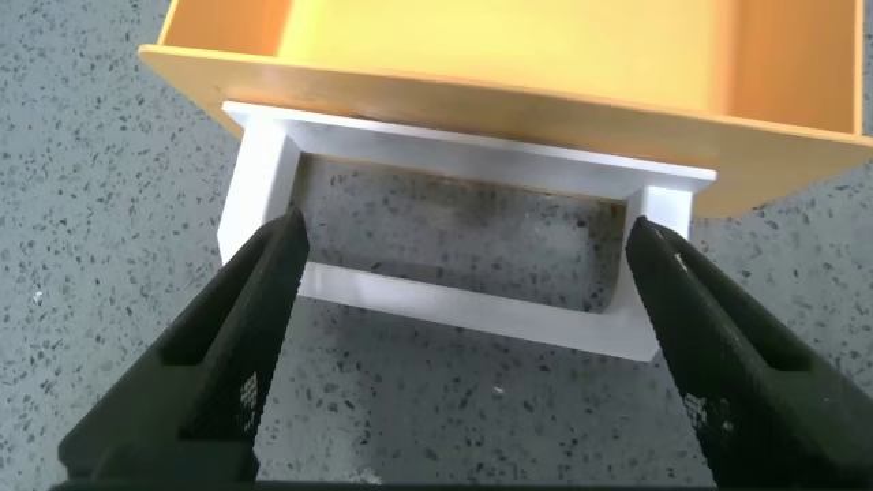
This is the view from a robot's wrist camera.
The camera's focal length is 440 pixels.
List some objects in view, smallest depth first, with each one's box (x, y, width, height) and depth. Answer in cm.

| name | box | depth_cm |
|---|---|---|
| white plastic frame | [218, 101, 498, 260] | 14.9 |
| orange plastic drawer | [140, 0, 733, 217] | 14.9 |

